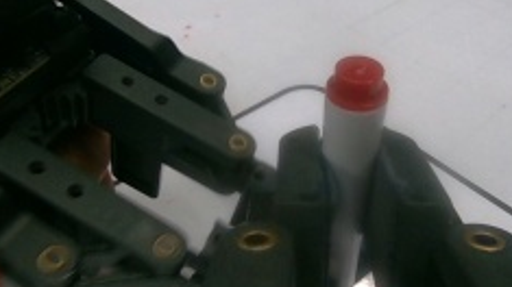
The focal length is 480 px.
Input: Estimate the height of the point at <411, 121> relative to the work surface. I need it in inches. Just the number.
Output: 0.0
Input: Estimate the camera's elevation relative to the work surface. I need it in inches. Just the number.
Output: 6.6
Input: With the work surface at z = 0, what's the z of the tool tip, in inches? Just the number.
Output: 3.3
